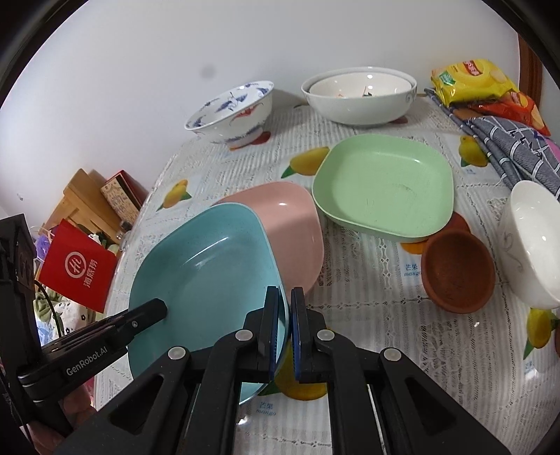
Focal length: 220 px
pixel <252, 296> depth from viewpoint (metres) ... 0.15
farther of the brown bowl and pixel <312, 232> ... pixel <312, 232>
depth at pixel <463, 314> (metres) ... 0.13
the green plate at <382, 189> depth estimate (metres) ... 0.22
